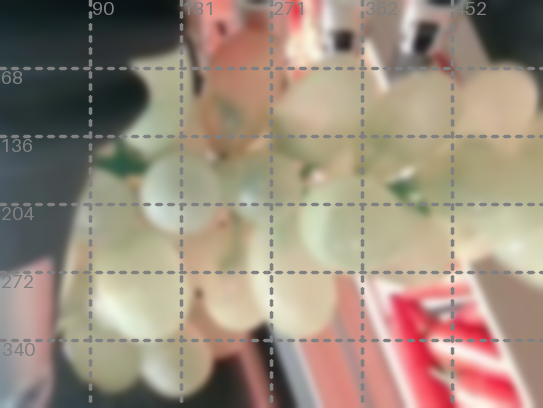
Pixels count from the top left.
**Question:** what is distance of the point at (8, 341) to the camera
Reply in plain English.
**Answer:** In this image, the depth of the point at (8, 341) is roughly 6.8 cm.

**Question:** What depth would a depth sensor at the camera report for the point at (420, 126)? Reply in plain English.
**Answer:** Along the camera's viewing axis, the point at (420, 126) is 9.8 cm out.

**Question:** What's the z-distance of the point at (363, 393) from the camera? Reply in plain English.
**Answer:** From the lens, the point at (363, 393) is about 64.1 cm away.

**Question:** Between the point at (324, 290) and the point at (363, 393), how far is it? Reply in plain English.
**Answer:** The Euclidean distance from the point at (363, 393) to the point at (324, 290) measures 60.4 cm.

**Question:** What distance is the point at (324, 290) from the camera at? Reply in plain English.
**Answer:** In camera coordinates, the point at (324, 290) has a depth of 10.3 cm.

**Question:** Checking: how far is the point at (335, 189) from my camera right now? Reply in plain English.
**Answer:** The camera sees the point at (335, 189) at a depth of 9.3 cm.

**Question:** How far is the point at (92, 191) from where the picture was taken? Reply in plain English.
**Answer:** The depth of the point at (92, 191) is 10.7 cm.

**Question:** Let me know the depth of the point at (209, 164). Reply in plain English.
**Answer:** Judging by eye, the point at (209, 164) is 10.4 cm from the camera.

